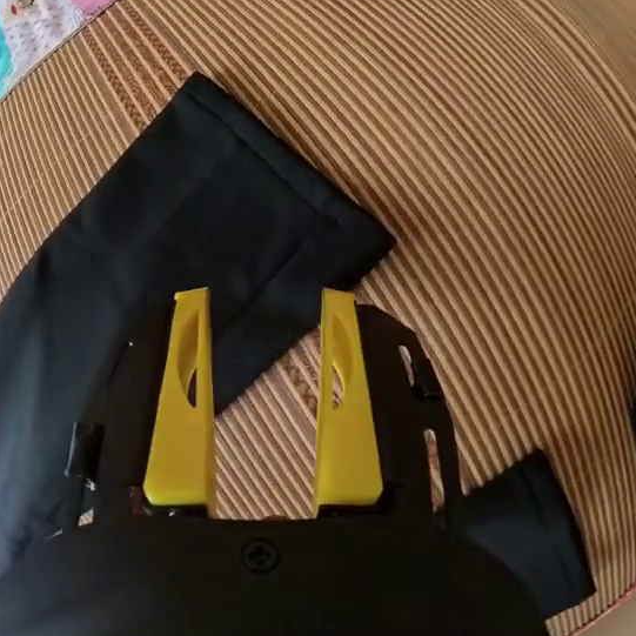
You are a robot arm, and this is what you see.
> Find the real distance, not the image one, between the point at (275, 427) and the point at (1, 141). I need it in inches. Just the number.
17.0
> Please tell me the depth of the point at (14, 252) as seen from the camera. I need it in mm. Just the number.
232
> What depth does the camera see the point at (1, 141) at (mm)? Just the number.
227
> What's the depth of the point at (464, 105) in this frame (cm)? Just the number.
20.9
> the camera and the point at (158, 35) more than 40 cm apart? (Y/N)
N
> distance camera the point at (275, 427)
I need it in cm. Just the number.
22.7
